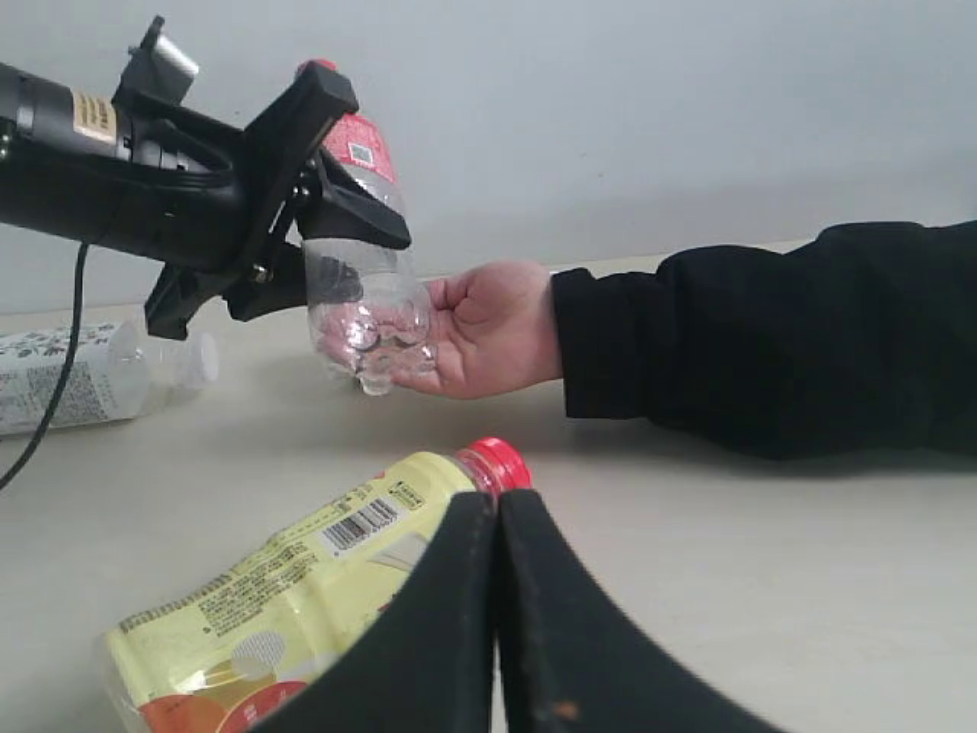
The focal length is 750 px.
The gripper must shift which way to line up with the black sleeve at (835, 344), left or right?
1: left 2: right
Answer: 2
how about the bottle at (216, 687), up or down from the gripper's centerline in the gripper cam?
1: down 2: up
Answer: 1
In the left-right direction, how far is the bottle at (216, 687) from the fingers?
1: 79 mm right 2: 79 mm left
Answer: 2
How far must you still advance to be level with the bottle at (216, 687)?
1: 42 mm 2: 70 mm
Answer: 2
How far ahead along the tool axis is the black sleeve from the TCP?
1: 702 mm 2: 486 mm 3: 337 mm 4: 234 mm
Answer: 4
